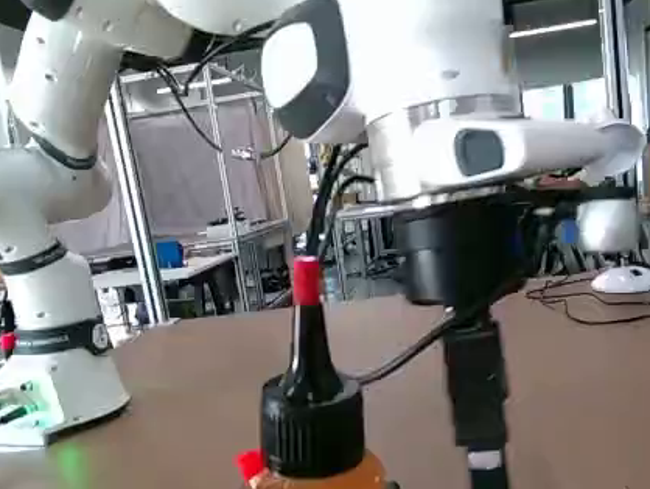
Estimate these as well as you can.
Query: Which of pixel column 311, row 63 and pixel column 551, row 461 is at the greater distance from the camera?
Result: Pixel column 551, row 461
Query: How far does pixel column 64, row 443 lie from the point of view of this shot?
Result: Approximately 81.0cm
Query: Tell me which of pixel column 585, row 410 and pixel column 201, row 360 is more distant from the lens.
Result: Pixel column 201, row 360
